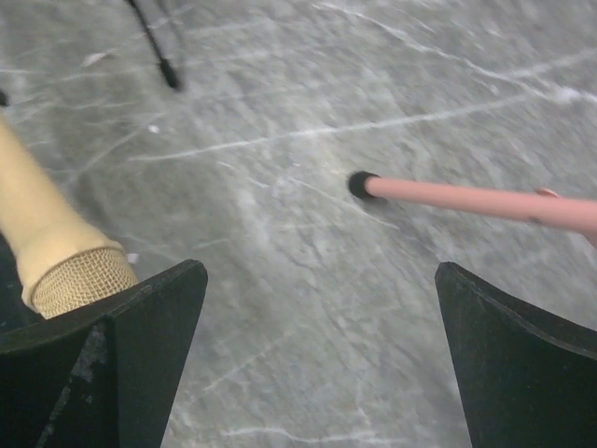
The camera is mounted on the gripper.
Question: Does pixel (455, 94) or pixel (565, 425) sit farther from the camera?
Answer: pixel (455, 94)

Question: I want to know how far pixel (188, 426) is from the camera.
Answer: 30.4 cm

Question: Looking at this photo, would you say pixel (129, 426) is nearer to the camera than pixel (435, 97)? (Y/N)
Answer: Y

